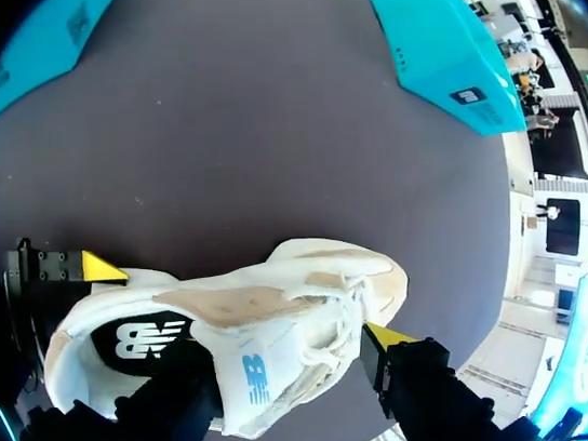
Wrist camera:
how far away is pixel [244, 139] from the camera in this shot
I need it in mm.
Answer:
185
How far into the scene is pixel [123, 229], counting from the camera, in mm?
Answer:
145
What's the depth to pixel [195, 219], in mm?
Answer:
170
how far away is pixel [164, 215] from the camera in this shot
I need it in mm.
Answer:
160
